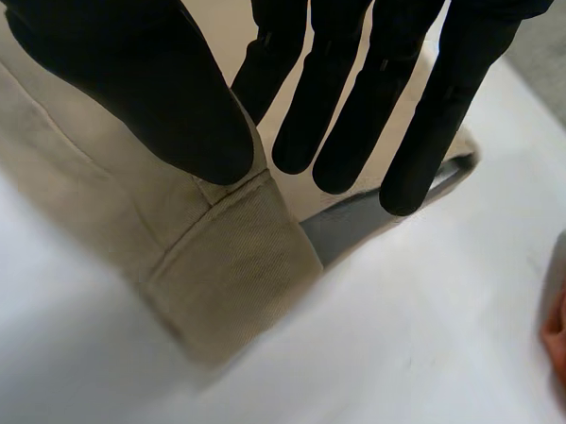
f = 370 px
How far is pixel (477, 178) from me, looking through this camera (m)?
Roughly 0.383 m from the viewpoint.
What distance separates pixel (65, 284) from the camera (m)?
Roughly 0.167 m.
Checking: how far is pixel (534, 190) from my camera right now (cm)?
It's 43.4 cm away.
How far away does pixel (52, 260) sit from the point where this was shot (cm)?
About 17.0 cm from the camera.
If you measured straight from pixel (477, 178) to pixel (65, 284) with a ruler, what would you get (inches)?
About 14.8 in apart.
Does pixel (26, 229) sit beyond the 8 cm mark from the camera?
Yes.
